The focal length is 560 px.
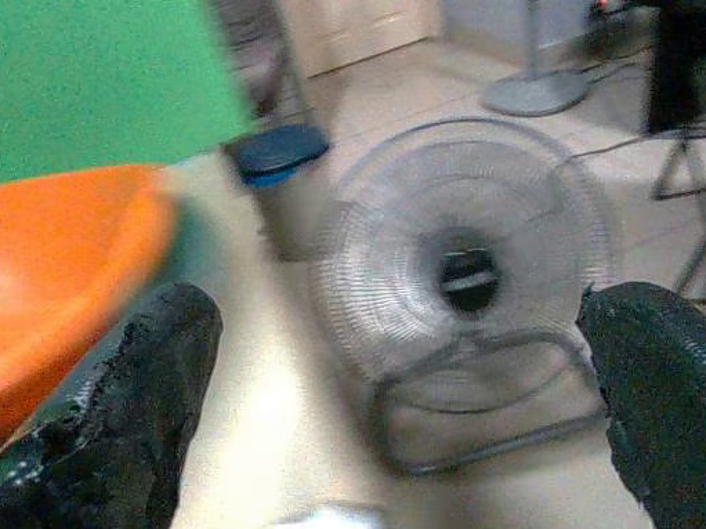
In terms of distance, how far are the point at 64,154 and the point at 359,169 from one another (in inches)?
17.06

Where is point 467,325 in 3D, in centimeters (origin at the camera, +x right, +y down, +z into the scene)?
(15.4, 8.1, 75.1)

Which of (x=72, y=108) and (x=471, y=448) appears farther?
(x=471, y=448)

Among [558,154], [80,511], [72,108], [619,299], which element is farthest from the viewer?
[558,154]

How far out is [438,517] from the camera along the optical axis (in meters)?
0.847

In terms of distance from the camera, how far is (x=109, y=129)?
408mm

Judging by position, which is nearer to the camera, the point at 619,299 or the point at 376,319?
the point at 619,299

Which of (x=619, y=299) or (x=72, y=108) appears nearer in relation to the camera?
(x=619, y=299)

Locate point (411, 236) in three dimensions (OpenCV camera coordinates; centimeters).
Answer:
(8.2, -3.9, 79.1)

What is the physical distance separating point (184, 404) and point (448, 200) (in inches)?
29.38

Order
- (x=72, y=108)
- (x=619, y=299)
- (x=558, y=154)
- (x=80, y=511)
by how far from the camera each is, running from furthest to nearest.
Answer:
(x=558, y=154)
(x=72, y=108)
(x=619, y=299)
(x=80, y=511)

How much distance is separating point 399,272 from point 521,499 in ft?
1.268

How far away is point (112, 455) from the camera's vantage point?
65 millimetres

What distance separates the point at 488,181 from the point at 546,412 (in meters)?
0.395

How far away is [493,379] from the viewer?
0.958 m

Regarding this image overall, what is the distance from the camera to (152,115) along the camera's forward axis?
41.4 cm

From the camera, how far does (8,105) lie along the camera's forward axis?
14.93 inches

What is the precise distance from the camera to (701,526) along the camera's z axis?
0.230 ft

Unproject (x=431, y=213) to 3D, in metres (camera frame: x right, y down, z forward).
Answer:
(0.113, -0.073, 0.803)

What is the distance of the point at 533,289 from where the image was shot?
79.0 centimetres

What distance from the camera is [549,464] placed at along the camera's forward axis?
0.855 meters

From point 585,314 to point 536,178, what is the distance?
0.714m
